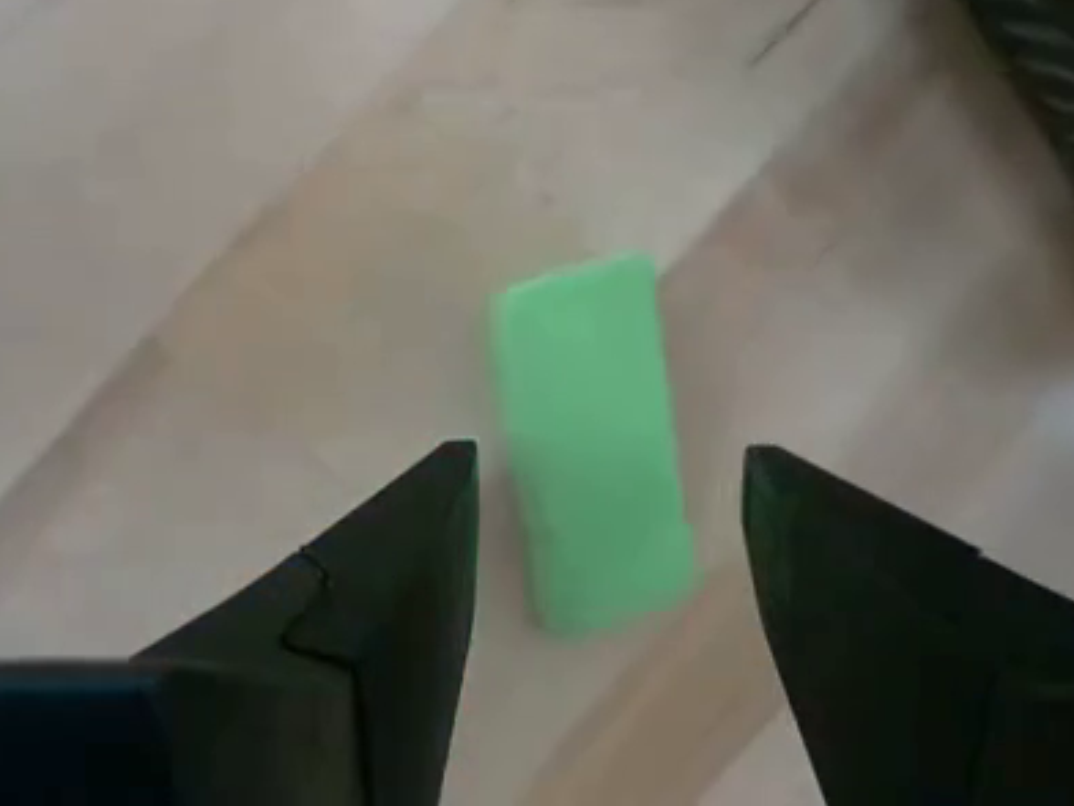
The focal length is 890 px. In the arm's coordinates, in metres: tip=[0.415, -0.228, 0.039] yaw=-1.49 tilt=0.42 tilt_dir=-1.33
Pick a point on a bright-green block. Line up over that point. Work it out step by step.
Bright-green block: pixel (587, 409)
Where the gripper would land: (568, 440)
Gap right in the picture: about 0.002 m
Gap up in the picture: about 0.004 m
Picture right, in the arm's axes = (cos(yaw), sin(yaw)) = (cos(-1.49), sin(-1.49)) = (0.081, -0.997)
Picture up, in the arm's axes = (-sin(yaw), cos(yaw)) = (0.997, 0.081)
Move = gap right * picture right + gap up * picture up = 0.002 * (0.081, -0.997) + 0.004 * (0.997, 0.081) = (0.004, -0.002) m
New position = tip + move = (0.415, -0.228) + (0.004, -0.002) = (0.419, -0.230) m
Length of the move = sqrt(0.004^2 + (-0.002)^2) = 0.004 m
Already lined up (within 0.02 m)? 0.004 < 0.02, so yes
